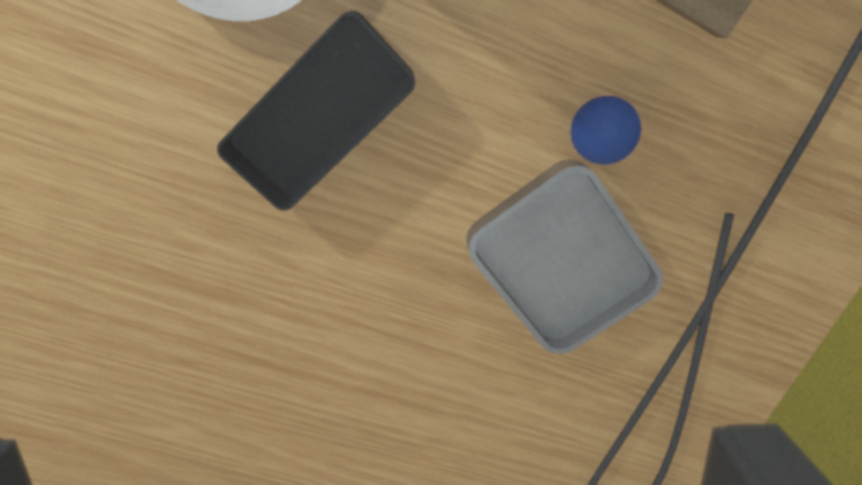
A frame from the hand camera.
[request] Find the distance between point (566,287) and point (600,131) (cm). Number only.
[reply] 13
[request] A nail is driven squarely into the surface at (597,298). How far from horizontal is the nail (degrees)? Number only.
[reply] 90
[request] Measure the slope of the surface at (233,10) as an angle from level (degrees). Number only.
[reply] 67
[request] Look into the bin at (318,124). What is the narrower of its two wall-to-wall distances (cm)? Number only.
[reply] 5
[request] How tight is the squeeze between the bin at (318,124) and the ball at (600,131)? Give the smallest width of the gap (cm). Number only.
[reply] 10
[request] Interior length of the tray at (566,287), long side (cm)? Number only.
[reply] 11
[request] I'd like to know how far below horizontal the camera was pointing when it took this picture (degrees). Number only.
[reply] 68
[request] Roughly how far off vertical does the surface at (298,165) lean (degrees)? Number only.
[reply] 90
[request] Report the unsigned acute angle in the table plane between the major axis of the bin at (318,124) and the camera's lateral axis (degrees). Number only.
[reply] 43
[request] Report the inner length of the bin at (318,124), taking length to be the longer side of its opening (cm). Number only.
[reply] 12
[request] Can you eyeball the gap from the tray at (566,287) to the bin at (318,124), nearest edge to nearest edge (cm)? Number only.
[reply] 10
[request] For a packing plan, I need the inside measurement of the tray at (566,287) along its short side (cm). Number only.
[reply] 9
